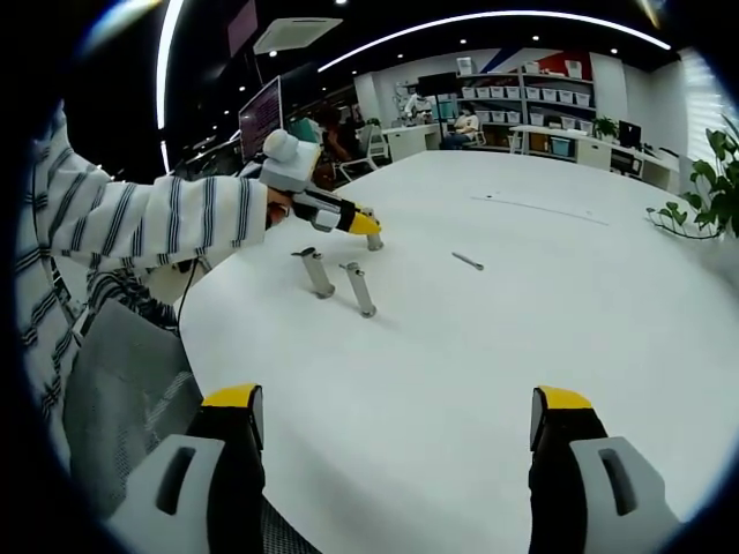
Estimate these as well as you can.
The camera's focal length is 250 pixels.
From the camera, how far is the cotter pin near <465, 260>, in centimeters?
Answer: Approx. 30.9 centimeters.
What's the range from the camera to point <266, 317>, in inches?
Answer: Approx. 11.8 inches.
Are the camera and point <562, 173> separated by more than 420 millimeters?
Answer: Yes.
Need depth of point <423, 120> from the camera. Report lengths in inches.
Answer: Approx. 149.5 inches.
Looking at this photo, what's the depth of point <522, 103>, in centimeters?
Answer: Approx. 320.1 centimeters.
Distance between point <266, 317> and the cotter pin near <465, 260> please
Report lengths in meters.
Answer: Approx. 0.277 meters.
